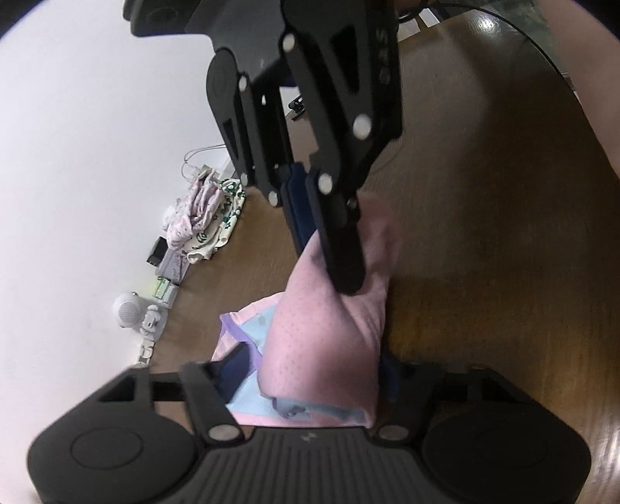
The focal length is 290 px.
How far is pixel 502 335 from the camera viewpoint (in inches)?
4.51

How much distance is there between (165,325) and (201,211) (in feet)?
0.96

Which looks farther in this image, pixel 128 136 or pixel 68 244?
pixel 128 136

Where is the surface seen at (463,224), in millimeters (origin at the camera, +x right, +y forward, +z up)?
(96, 158, 34)

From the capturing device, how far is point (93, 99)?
0.51m

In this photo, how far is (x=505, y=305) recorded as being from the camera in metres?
0.12

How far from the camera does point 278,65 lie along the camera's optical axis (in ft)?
0.32

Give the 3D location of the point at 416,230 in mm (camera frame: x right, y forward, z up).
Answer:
(74, 186, 34)

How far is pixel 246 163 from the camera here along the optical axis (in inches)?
5.71

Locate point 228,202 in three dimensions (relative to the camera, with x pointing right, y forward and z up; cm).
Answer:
(-15.0, 51.4, 14.4)

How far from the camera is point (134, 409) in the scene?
0.06 meters

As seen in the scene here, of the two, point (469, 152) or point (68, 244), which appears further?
point (68, 244)

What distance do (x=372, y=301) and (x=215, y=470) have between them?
10.9 cm

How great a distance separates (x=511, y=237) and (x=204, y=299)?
16.98 inches

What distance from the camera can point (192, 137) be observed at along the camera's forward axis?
0.71m

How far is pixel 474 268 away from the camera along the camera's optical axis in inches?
5.59

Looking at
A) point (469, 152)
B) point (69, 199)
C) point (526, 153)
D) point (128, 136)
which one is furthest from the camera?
point (128, 136)

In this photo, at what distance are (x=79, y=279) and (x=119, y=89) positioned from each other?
549mm

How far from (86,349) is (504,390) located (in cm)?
76.3

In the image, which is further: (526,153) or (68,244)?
(68,244)

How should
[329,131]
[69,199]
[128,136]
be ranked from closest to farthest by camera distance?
[329,131] < [69,199] < [128,136]

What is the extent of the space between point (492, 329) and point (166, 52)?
3.513 ft

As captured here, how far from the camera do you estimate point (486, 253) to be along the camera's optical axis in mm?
139
